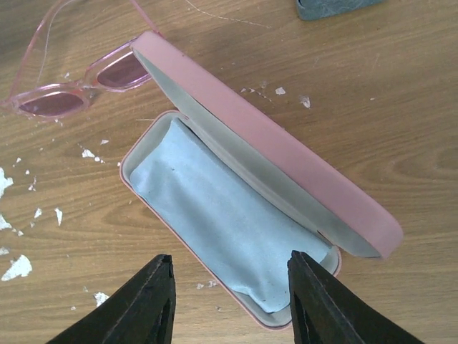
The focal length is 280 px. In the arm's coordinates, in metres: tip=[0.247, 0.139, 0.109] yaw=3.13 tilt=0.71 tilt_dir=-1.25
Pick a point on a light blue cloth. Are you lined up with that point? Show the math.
Light blue cloth: at (239, 234)
Going straight down, the gripper lands at: (269, 251)
Offset right in the image ~ -0.020 m
Offset up in the image ~ 0.011 m
Image right, in the arm's axes = (cos(yaw), sin(yaw)) = (cos(3.13), sin(3.13)) = (-1.000, 0.012)
Image up, in the arm's axes = (-sin(yaw), cos(yaw)) = (-0.012, -1.000)
Move = offset right * image right + offset up * image up = -0.020 * (-1.000, 0.012) + 0.011 * (-0.012, -1.000) = (0.020, -0.011) m
New position = tip + move = (0.247, 0.139) + (0.020, -0.011) = (0.267, 0.128) m
Length of the move = sqrt(0.020**2 + (-0.011)**2) = 0.023 m
Lined up (within 0.02 m)? 0.023 >= 0.02, so no
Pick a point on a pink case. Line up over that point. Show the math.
Pink case: at (344, 214)
Going straight down, the gripper lands at: (269, 251)
Offset right in the image ~ 0.040 m
Offset up in the image ~ 0.018 m
Image right, in the arm's axes = (cos(yaw), sin(yaw)) = (cos(3.13), sin(3.13)) = (-1.000, 0.012)
Image up, in the arm's axes = (-sin(yaw), cos(yaw)) = (-0.012, -1.000)
Move = offset right * image right + offset up * image up = 0.040 * (-1.000, 0.012) + 0.018 * (-0.012, -1.000) = (-0.040, -0.018) m
New position = tip + move = (0.247, 0.139) + (-0.040, -0.018) = (0.207, 0.121) m
Length of the move = sqrt((-0.040)**2 + (-0.018)**2) = 0.044 m
Lined up already (within 0.02 m)? 0.044 >= 0.02, so no
